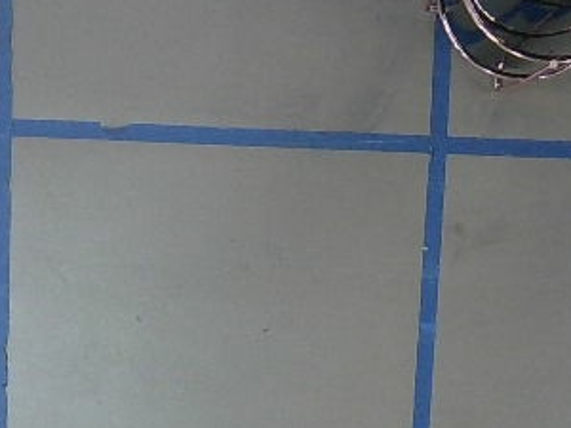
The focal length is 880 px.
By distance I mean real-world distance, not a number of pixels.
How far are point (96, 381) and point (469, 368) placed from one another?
215 mm

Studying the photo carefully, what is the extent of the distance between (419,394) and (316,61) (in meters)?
0.198

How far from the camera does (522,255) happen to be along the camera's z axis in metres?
0.493

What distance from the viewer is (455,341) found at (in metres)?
0.496

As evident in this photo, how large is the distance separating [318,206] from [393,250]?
4.9cm

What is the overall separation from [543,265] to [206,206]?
0.636ft

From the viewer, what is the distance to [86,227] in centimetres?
50.5

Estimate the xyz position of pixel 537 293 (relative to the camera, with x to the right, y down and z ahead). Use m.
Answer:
(0.144, 0.045, 0.493)

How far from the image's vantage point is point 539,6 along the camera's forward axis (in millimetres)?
349

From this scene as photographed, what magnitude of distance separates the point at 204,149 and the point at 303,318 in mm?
111

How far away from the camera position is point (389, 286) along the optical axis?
1.631 feet

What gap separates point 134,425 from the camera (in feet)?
1.665

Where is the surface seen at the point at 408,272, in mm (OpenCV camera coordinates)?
(70, 34, 496)

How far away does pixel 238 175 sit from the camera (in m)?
0.500

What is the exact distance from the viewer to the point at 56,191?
0.506m

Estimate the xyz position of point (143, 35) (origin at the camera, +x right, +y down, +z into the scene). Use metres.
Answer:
(-0.078, -0.098, 0.500)

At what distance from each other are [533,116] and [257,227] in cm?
16.7

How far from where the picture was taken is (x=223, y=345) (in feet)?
1.651
